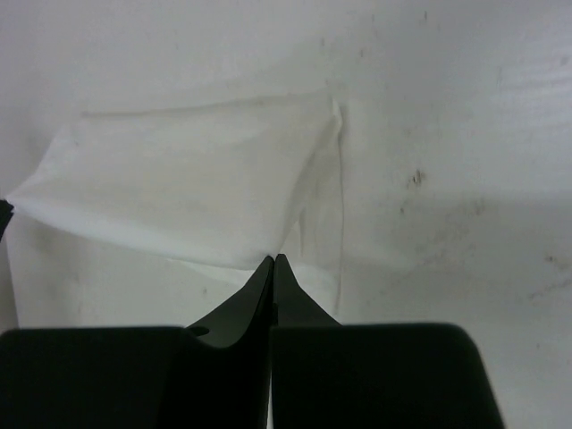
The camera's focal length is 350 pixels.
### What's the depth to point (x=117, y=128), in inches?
14.0 in

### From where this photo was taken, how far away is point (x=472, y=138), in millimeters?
164 mm

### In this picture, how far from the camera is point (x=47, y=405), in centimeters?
3.0 cm

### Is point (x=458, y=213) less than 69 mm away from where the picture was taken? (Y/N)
N

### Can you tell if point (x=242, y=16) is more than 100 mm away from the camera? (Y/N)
Y

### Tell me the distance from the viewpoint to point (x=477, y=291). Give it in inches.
6.8 in

